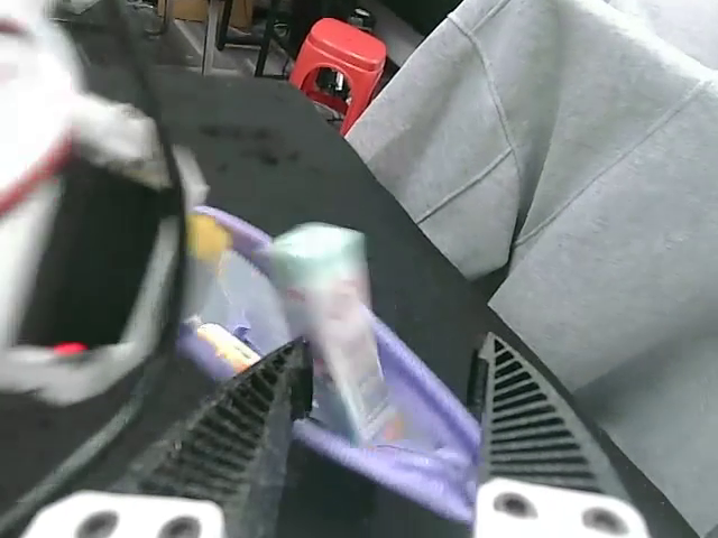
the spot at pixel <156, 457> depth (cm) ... 8
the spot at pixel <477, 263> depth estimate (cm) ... 53
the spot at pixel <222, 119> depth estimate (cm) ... 50
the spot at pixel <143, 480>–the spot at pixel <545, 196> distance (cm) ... 47
